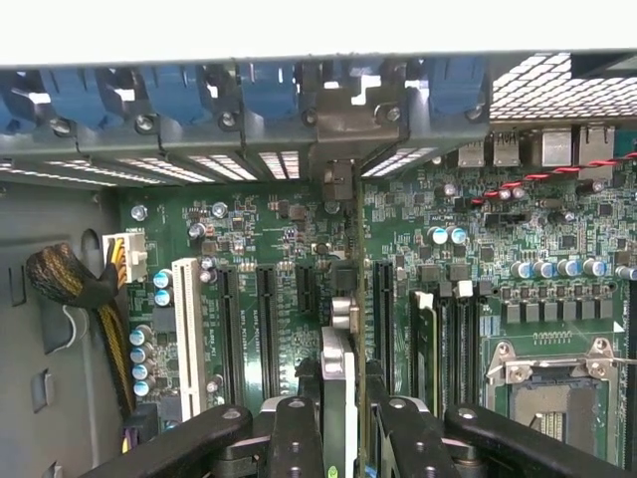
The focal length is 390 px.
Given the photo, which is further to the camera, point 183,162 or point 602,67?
point 183,162

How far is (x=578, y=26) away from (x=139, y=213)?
0.20 meters

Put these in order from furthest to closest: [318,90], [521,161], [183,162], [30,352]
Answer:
[521,161] > [30,352] > [183,162] > [318,90]

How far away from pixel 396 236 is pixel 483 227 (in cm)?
4.8

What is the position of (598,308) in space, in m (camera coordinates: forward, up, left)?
(0.213, -0.035, -0.155)

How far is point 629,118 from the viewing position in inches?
6.85

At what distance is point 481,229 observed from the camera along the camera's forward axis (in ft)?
0.69

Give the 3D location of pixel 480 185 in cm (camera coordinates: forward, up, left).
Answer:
(20.9, 3.1, -8.7)

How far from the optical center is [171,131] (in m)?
0.10

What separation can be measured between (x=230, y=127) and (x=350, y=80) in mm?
32

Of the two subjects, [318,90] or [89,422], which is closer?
[318,90]

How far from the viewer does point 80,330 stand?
0.17 meters

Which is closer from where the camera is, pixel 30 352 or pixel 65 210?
pixel 30 352

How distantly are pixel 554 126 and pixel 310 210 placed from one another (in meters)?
0.12

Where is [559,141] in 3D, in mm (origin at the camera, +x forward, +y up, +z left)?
(182, 48, -113)

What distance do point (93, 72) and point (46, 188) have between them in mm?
100

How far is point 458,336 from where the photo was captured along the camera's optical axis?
0.21 m

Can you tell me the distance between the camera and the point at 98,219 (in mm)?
195

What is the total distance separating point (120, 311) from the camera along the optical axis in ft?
0.66

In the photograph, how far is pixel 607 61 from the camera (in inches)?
2.89

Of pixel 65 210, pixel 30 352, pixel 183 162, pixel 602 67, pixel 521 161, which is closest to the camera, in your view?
pixel 602 67

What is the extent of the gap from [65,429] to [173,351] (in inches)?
2.30

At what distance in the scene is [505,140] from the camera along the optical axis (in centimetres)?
19.2
